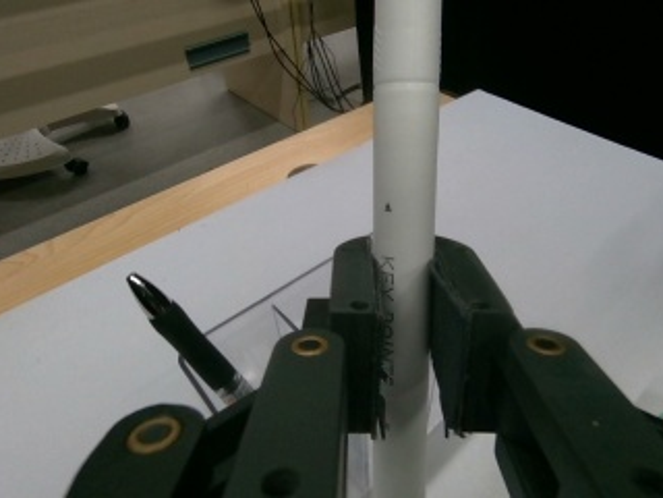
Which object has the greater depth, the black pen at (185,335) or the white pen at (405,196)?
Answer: the black pen
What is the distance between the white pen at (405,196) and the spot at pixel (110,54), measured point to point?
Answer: 145.4 centimeters
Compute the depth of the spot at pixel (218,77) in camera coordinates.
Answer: 226.1 centimeters
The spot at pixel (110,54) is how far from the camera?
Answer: 128.4 centimeters
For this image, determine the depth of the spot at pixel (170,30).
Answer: 135.4 centimeters
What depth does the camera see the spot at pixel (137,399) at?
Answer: 27.4 centimeters
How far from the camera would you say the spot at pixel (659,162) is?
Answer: 41.8 centimeters
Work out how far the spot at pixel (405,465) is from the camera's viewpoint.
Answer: 10.2 centimeters
